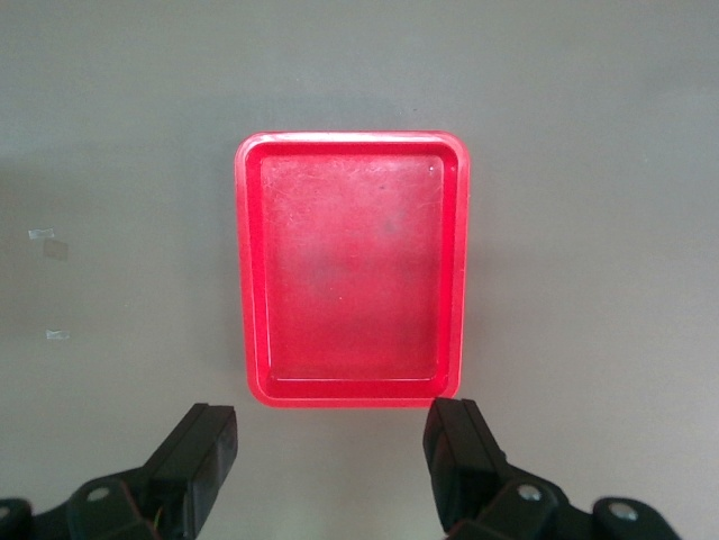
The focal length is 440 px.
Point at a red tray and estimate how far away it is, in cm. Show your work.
Location: (353, 218)
Edges: (352, 133), (352, 405)
Span in pixels = 405 − 133 = 272 px
True span ≈ 32.8 cm
Distance = focal length × true span ÷ span in pixels = 440 × 32.8 ÷ 272 = 53.1 cm
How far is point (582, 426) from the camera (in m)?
0.585
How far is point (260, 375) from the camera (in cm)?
54.8
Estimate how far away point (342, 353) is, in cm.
56.2
